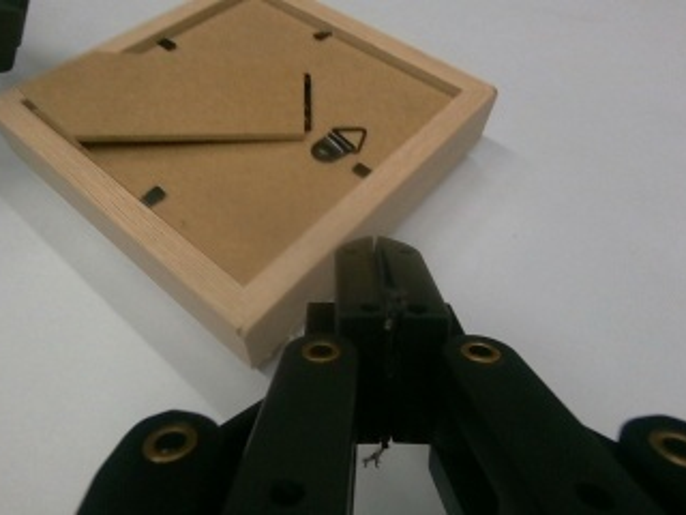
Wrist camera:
What's the camera depth reading for the spot at pixel [196, 262] (inches)? Answer in a sentence.
The estimated depth of the spot at pixel [196, 262] from the camera is 4.5 inches.
What's the camera depth reading for the spot at pixel [556, 226] (inches)? Answer in a sentence.
The estimated depth of the spot at pixel [556, 226] from the camera is 6.5 inches.
What's the camera depth reading for the spot at pixel [526, 112] (inches)? Answer in a sentence.
The estimated depth of the spot at pixel [526, 112] from the camera is 7.9 inches.
What's the camera depth reading for the spot at pixel [311, 71] (inches)? Answer in a sentence.
The estimated depth of the spot at pixel [311, 71] from the camera is 6.5 inches.
What's the camera depth reading for the spot at pixel [73, 483] (inches)? Answer in a sentence.
The estimated depth of the spot at pixel [73, 483] from the camera is 4.4 inches.
What's the camera depth reading for the spot at pixel [151, 254] (inches)? Answer in a sentence.
The estimated depth of the spot at pixel [151, 254] from the camera is 4.6 inches.
